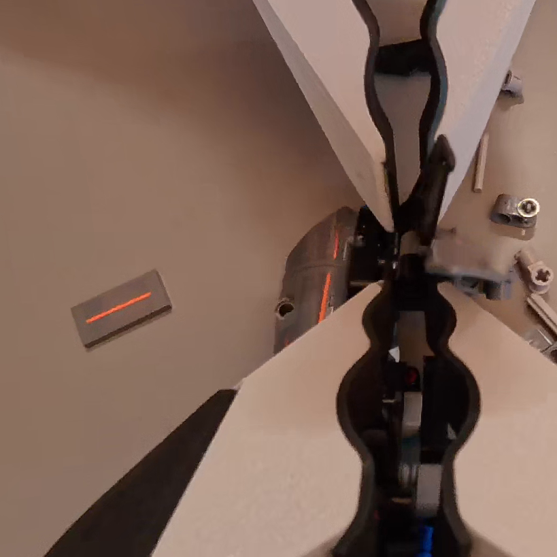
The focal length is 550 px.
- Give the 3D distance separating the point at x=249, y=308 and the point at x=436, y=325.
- 3.7 inches
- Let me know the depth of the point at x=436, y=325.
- 4.6 inches
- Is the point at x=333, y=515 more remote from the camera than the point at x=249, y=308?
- No
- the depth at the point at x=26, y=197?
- 9.8 inches
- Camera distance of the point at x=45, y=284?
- 9.0 inches
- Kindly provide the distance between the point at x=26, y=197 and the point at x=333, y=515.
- 8.4 inches
